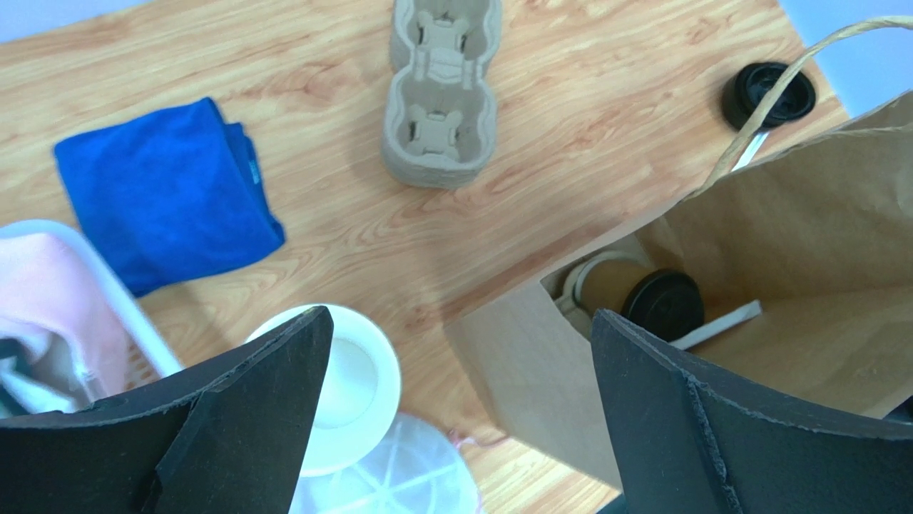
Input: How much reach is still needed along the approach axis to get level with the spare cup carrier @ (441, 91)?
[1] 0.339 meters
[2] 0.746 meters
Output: [1] 0.339 meters
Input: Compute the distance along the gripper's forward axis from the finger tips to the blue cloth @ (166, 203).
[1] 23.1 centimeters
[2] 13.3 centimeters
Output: [1] 23.1 centimeters
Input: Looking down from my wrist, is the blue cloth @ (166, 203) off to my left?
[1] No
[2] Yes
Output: [2] Yes
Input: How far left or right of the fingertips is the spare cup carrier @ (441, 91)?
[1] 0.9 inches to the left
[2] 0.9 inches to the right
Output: [1] 0.9 inches to the left
